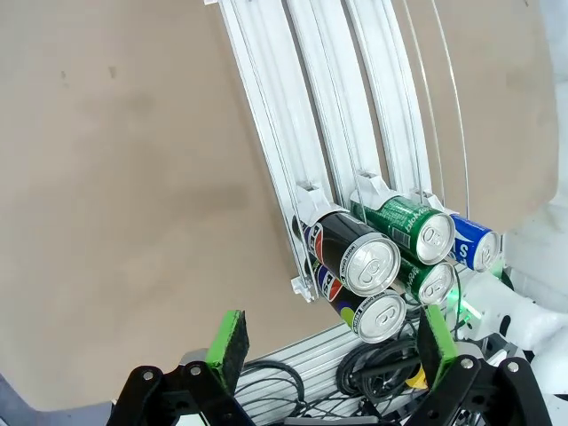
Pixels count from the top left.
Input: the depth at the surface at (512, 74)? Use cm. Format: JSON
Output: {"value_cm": 43.6}
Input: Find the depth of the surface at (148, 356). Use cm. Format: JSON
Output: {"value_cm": 38.0}
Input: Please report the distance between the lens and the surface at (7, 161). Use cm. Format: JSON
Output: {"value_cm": 26.2}
